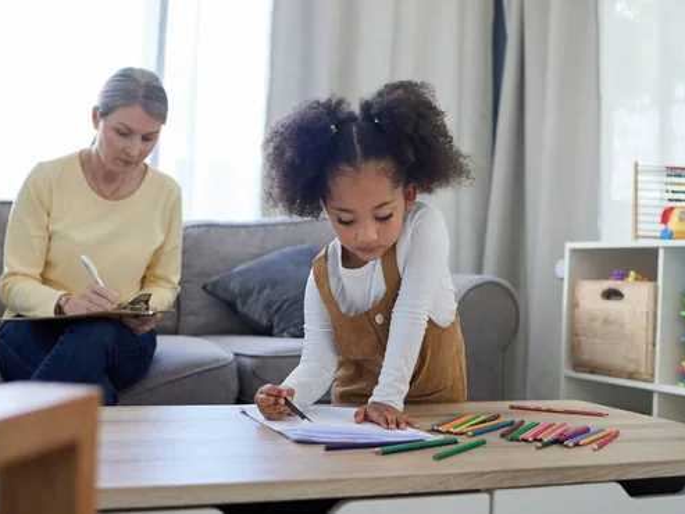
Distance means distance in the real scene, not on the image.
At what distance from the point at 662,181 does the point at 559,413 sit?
154 cm

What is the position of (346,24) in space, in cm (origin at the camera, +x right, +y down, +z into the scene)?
(2, -90, 331)

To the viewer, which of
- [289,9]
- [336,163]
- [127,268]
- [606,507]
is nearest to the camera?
[606,507]

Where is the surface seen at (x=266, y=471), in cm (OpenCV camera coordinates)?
(-8, 24, 93)

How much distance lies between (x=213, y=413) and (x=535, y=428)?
49 cm

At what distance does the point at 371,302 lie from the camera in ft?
5.13

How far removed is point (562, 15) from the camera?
3227 millimetres

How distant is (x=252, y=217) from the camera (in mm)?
3123

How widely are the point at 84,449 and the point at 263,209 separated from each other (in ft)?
9.06

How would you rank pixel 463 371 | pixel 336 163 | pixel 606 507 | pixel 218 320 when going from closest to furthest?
pixel 606 507
pixel 336 163
pixel 463 371
pixel 218 320

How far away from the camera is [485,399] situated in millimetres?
2429

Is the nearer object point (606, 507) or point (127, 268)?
point (606, 507)

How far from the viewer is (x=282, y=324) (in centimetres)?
252

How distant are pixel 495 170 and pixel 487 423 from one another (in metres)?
2.21

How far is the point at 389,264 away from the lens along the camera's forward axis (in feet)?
5.02

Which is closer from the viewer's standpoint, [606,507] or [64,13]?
[606,507]

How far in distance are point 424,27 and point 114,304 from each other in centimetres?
211

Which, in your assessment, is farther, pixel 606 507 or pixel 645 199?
pixel 645 199

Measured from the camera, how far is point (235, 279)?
8.64 feet

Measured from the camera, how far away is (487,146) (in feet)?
11.6

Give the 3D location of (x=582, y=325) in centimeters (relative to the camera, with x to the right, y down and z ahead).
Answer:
(76, 22, 272)

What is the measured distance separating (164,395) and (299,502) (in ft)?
3.15

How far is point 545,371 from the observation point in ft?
10.4
